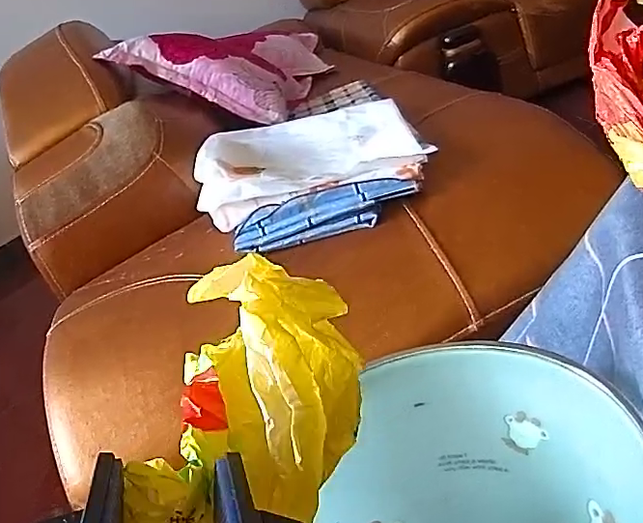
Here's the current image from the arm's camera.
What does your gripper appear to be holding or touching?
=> A crumpled yellow plastic bag
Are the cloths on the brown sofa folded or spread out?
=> The cloths on the sofa are folded and stacked.
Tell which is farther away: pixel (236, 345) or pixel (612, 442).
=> pixel (612, 442)
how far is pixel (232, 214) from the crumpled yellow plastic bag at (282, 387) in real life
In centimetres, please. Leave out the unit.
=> 78.7
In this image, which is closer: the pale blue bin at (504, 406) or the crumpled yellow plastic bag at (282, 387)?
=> crumpled yellow plastic bag
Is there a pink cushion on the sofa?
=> Yes, there is.
